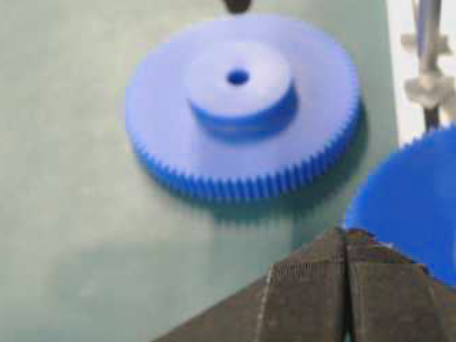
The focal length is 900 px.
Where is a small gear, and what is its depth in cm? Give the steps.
Location: (243, 108)
Opposite edges: (124, 108), (360, 108)
Span in the image = 360 − 124 = 236 px
Real span ≈ 12.0 cm
Distance from the camera = focal length × real span ÷ span in the image = 900 × 12.0 ÷ 236 = 45.8 cm
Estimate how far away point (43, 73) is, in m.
0.501
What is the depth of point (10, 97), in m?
0.491
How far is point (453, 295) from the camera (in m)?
0.120
